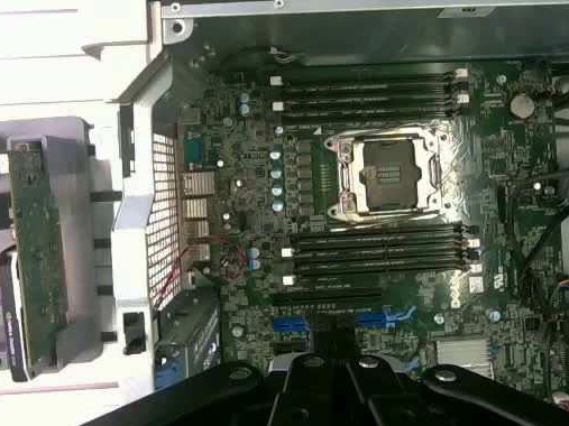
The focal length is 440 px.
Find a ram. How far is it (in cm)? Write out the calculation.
Pixel: (35, 228)
Endpoints: (29, 141), (47, 367)
Span in pixels = sqrt((47 - 29)^2 + (367 - 141)^2) = 227 px
True span ≈ 16.5 cm
Distance = focal length * true span / span in pixels = 440 * 16.5 / 227 = 32.0 cm
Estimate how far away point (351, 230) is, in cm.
36.0
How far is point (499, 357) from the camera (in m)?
0.363
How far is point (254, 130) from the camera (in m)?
0.362
